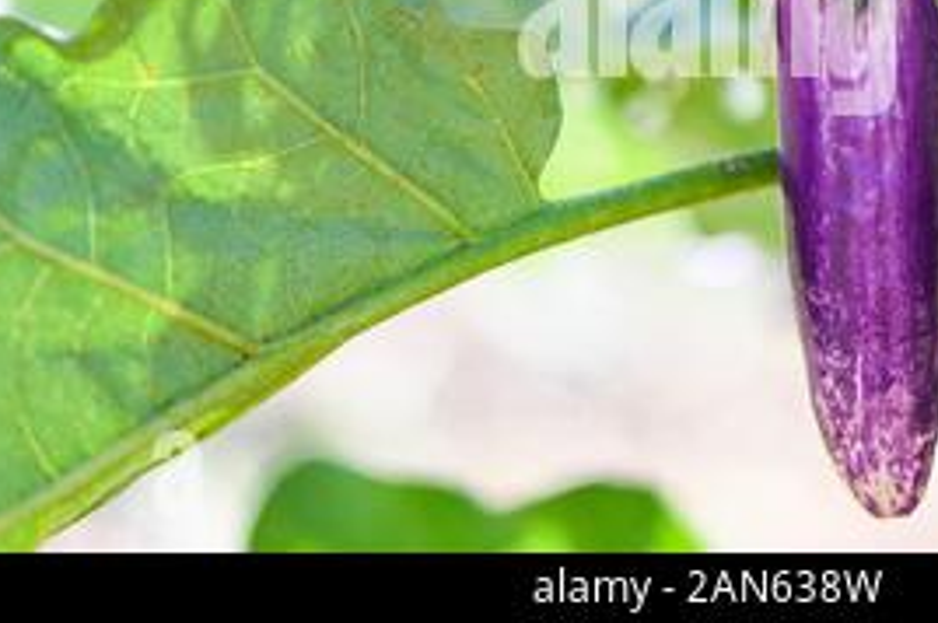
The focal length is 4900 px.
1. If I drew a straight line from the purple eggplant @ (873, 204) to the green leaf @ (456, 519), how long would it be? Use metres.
About 0.304 m
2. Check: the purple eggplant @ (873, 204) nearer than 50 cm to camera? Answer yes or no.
No
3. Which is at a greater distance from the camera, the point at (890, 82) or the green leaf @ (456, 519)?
The green leaf @ (456, 519)
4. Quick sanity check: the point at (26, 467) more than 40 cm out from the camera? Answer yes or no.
Yes
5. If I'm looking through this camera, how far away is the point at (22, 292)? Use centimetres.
About 87.8 cm
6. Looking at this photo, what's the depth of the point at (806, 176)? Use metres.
About 0.801 m
